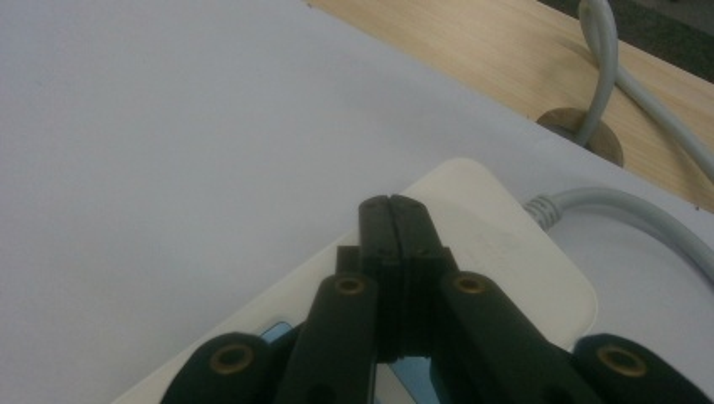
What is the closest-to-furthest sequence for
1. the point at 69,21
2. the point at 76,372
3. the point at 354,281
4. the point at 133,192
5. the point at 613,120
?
the point at 354,281
the point at 76,372
the point at 133,192
the point at 69,21
the point at 613,120

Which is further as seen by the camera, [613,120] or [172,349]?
[613,120]

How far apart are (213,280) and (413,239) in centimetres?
8.8

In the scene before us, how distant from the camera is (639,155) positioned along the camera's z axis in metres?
0.195

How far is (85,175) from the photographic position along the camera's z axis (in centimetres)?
14.7

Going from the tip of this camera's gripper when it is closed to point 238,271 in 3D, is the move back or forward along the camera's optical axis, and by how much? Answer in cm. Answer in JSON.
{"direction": "forward", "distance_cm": 2.8}

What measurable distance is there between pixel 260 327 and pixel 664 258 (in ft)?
0.543

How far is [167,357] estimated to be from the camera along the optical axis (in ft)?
0.423

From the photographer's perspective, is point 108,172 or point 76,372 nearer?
point 76,372

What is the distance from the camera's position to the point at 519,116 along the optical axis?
0.172 m

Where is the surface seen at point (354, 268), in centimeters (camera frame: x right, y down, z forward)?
(0.0, 1.5, 8.7)

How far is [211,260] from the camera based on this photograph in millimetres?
141

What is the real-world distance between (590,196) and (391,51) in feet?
0.360

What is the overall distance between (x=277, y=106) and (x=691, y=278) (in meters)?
0.191

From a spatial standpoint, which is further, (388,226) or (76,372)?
(76,372)

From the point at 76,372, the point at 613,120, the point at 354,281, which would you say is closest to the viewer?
the point at 354,281

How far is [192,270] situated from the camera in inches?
5.47

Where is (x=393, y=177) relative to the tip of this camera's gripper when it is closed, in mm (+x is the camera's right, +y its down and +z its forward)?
(7, -19, 45)

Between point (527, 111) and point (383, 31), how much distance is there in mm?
94

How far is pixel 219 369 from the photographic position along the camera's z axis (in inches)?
2.19

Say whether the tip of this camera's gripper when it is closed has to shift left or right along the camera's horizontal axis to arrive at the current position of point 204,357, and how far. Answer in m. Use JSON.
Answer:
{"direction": "left", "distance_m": 0.033}

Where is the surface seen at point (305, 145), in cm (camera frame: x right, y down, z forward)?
(-2.2, -2.5, 15.9)

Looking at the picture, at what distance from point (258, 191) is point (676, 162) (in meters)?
0.217

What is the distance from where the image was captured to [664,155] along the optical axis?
196 mm

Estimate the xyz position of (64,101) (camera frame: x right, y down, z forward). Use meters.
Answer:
(-0.126, -0.044, 0.157)

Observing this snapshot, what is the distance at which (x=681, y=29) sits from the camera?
116.9cm

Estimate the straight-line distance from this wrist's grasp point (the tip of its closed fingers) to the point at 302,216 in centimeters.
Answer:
4.8
